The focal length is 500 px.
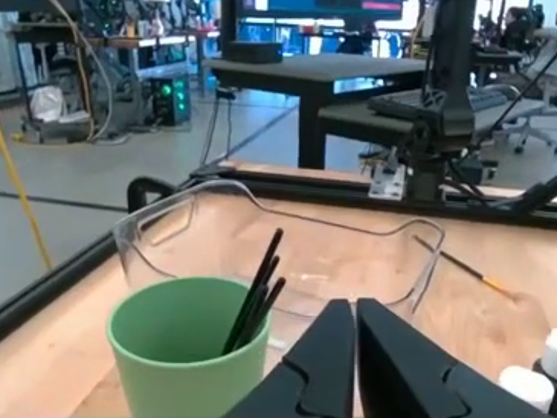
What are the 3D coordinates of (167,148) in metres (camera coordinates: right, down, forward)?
(-0.942, -0.510, 4.288)

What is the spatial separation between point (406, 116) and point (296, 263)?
0.586 m

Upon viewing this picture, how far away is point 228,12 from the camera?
1.296 metres

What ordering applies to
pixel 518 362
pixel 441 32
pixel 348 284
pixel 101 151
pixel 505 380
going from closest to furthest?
1. pixel 505 380
2. pixel 518 362
3. pixel 348 284
4. pixel 441 32
5. pixel 101 151

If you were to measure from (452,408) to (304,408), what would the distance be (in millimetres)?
18

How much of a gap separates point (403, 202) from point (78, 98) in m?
4.721

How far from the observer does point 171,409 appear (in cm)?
23.8

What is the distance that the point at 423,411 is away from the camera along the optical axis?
5.9cm

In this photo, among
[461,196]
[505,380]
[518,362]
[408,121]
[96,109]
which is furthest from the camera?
[96,109]

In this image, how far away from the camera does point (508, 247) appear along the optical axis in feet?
2.094

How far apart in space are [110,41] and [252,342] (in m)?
4.874

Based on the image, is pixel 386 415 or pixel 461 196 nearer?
pixel 386 415

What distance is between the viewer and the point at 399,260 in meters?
0.602

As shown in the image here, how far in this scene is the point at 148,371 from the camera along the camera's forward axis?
23.1 centimetres

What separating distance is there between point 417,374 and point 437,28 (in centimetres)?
68.6

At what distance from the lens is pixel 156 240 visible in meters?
0.641

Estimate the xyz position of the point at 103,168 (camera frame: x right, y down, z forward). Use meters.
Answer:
(-1.300, -0.298, 3.758)

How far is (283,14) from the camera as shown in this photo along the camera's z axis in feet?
4.229

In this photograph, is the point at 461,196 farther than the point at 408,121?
No

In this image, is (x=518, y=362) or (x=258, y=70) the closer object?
(x=518, y=362)

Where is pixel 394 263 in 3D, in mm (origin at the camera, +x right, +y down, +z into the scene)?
(142, 66, 593)

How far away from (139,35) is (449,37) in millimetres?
4723

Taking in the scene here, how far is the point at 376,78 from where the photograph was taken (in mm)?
1319
